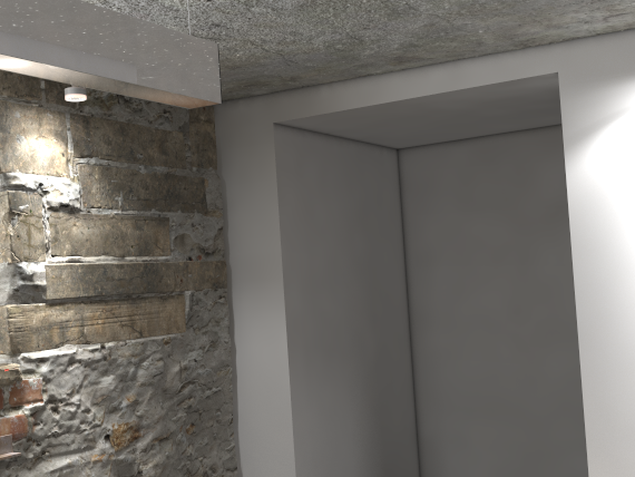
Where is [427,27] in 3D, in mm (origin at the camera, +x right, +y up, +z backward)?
(384, 738, -3463)

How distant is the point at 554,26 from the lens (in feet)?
11.7

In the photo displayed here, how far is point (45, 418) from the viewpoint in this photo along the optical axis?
344cm

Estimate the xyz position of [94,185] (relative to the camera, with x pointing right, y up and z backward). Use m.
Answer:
(-0.86, 0.20, -3.78)

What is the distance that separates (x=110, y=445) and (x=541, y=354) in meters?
2.48

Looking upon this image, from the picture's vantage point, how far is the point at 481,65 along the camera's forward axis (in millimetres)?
3976

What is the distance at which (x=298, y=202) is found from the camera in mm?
4586

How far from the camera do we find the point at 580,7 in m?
3.33

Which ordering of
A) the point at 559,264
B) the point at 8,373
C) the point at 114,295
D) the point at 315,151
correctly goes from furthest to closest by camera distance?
1. the point at 559,264
2. the point at 315,151
3. the point at 114,295
4. the point at 8,373

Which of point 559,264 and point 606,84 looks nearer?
point 606,84

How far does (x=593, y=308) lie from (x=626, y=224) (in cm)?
34

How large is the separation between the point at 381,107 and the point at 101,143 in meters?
1.21

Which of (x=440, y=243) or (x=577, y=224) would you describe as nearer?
(x=577, y=224)

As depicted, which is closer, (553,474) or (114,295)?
(114,295)

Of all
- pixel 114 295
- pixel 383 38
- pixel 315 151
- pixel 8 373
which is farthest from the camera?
pixel 315 151

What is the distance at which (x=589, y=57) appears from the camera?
3769mm

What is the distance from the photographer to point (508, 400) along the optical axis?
532 cm

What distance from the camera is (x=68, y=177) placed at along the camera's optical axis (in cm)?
366

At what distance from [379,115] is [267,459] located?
163cm

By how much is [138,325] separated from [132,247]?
0.31 meters

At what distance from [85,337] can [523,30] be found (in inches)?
77.3

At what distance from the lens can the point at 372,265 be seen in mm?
5232

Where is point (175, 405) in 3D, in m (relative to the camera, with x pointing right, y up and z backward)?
(-0.59, -0.70, -4.11)
